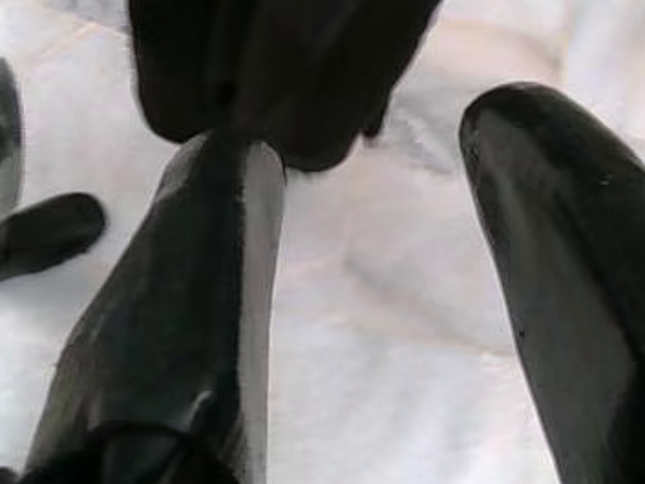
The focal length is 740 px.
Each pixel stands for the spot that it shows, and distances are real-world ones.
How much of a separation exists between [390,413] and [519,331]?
730 mm

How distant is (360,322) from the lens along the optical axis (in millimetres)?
826

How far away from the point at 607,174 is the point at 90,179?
0.819 meters

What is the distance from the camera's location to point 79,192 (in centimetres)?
82.6

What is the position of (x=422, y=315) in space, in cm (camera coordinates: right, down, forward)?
(11.2, 8.2, 83.7)

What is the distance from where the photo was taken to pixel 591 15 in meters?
1.003

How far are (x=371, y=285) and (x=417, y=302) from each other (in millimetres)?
55

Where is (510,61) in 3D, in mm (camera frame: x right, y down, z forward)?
(247, -238, 966)

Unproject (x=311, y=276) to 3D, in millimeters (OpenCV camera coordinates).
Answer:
(-13, 39, 837)

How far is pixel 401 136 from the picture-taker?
913 mm

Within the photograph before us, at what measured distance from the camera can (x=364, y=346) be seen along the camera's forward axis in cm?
81.7

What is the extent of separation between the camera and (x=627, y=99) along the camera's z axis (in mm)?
965

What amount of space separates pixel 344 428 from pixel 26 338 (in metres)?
0.344

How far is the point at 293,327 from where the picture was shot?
0.815 metres

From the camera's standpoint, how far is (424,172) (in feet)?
2.948

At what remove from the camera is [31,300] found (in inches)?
30.24
